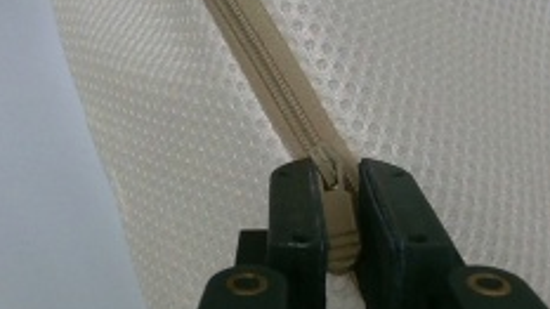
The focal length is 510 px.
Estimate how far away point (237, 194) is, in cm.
11.7
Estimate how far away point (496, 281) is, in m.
0.068
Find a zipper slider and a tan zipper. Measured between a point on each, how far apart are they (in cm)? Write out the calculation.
Zipper slider: pixel (338, 194), depth ~ 9.6 cm
Tan zipper: pixel (277, 79), depth ~ 10.5 cm
Difference across the image ~ 2.6 cm
Depth difference = 10.5 - 9.6 = 0.9 cm
Straight-line distance = sqrt(difference across the image**2 + depth difference**2) = sqrt(2.6**2 + 0.9**2) = 2.8 cm
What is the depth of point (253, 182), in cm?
11.2
